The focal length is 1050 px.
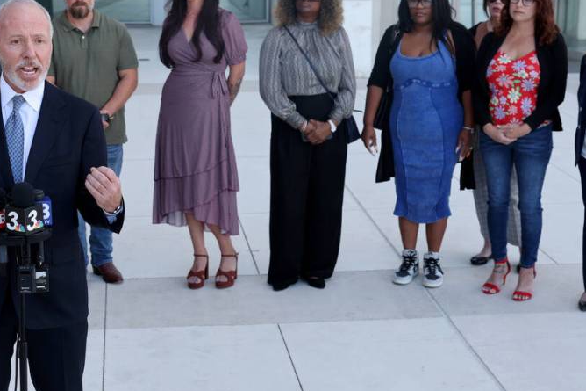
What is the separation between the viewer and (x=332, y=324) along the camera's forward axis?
5.66 m

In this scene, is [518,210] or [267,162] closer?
[518,210]

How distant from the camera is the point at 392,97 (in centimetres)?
602

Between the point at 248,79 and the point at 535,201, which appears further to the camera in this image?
the point at 248,79

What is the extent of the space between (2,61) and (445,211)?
346 cm

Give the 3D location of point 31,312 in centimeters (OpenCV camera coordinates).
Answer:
(-81, 36, 324)

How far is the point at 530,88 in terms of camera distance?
575 cm

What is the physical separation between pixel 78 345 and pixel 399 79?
9.96 ft

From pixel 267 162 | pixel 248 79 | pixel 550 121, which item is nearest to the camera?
pixel 550 121

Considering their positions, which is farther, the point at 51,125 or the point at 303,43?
the point at 303,43

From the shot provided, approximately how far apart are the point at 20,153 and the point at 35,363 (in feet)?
2.28

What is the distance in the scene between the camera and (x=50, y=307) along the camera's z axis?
3272 millimetres

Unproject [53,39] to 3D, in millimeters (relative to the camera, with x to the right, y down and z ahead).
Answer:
(-1307, -854, 5710)

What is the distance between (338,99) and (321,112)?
118 mm

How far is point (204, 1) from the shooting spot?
5824 mm

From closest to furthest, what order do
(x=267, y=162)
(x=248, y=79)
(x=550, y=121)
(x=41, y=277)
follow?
(x=41, y=277) → (x=550, y=121) → (x=267, y=162) → (x=248, y=79)

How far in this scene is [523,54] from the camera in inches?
227

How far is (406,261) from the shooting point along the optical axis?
20.6 feet

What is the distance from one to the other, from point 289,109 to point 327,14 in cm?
57

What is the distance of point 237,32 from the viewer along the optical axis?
19.5 ft

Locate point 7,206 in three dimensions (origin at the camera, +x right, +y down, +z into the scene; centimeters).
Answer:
(-78, 3, 285)

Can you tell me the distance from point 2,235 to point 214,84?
10.5 feet

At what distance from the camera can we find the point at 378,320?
5724mm
